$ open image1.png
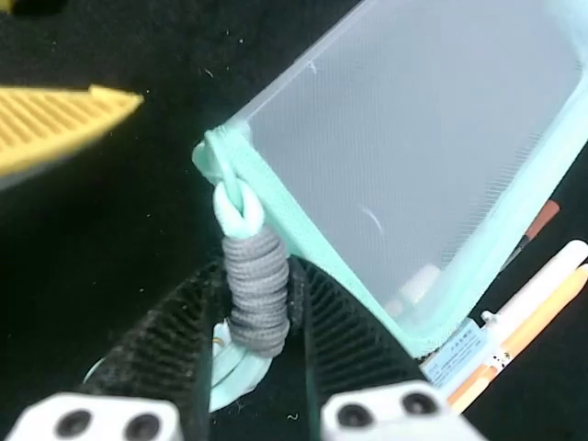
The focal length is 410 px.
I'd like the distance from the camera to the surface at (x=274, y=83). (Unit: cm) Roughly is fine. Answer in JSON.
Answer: {"value_cm": 20}
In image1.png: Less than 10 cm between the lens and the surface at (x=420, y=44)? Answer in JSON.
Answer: {"value": false}
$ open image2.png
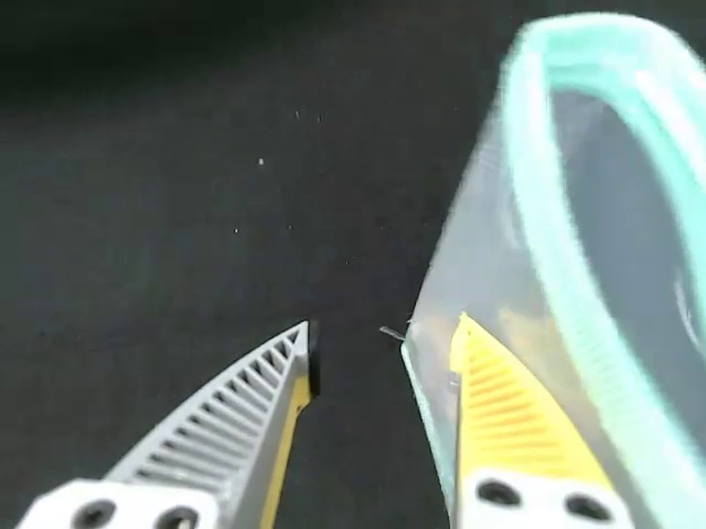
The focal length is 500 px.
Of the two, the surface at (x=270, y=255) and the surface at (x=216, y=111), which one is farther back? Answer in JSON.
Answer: {"value": "surface at (x=216, y=111)"}
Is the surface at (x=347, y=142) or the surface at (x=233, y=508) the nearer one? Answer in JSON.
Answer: {"value": "surface at (x=233, y=508)"}
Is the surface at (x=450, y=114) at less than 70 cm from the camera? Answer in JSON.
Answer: {"value": true}
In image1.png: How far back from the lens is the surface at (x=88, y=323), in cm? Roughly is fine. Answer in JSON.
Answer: {"value_cm": 19}
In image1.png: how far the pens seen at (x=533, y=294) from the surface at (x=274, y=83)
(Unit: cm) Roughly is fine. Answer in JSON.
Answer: {"value_cm": 17}
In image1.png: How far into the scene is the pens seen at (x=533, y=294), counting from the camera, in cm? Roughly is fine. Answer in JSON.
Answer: {"value_cm": 22}
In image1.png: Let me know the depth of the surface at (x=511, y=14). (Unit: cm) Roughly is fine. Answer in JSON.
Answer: {"value_cm": 22}
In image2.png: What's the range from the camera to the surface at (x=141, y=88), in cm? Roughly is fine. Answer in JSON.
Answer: {"value_cm": 44}
